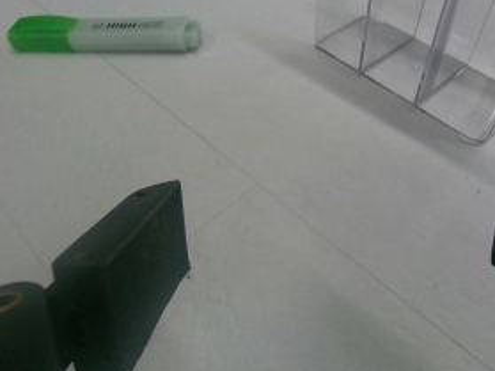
the organiser range from camera ... 0.18 metres.
spatial distance the highlighter @ (102, 34) to the organiser @ (451, 38) ... 0.21 metres.
width (the highlighter) ... 0.02 metres.
real length of the highlighter ... 0.12 metres.
